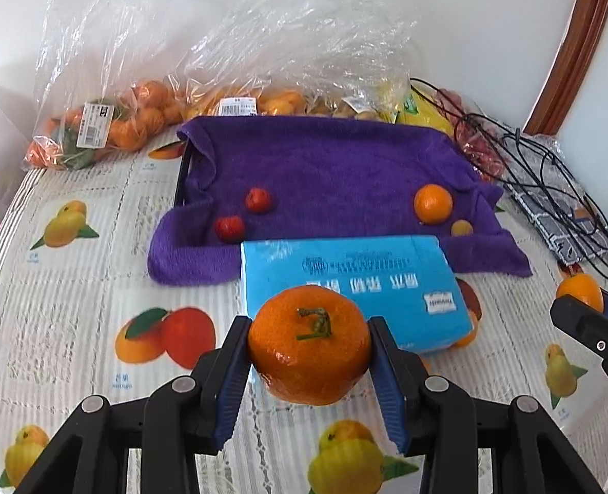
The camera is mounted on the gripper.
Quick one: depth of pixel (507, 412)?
I'd say 2.5 inches.
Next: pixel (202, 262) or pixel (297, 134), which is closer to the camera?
It looks like pixel (202, 262) is nearer.
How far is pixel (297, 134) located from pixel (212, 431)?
Straight line: 14.5 inches.
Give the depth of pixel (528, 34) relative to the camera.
The camera is 15.7 inches from pixel (528, 34).
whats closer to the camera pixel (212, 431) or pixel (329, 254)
Pixel (212, 431) is closer.
